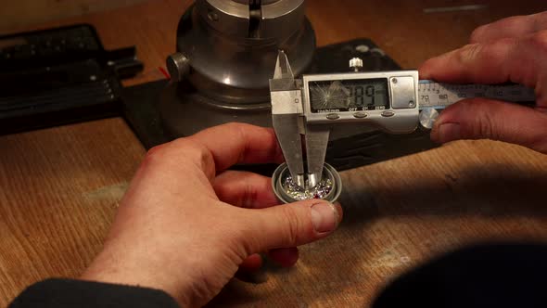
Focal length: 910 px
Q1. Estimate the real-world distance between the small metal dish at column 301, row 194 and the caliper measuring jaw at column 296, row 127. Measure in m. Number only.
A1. 0.037

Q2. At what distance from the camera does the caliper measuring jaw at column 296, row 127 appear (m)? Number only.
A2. 0.509

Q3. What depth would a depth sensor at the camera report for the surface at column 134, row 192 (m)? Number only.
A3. 0.464

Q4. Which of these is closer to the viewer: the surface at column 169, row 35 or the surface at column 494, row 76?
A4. surface at column 494, row 76

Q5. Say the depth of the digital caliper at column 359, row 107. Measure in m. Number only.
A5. 0.506

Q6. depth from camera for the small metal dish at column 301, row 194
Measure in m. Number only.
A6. 0.510

